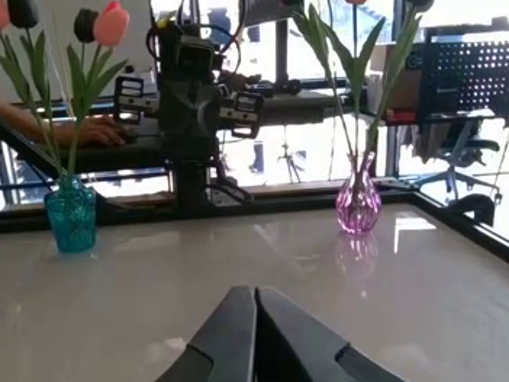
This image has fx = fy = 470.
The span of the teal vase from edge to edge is 6.4 cm.
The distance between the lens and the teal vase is 64.2 cm.
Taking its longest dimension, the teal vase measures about 10.6 cm.
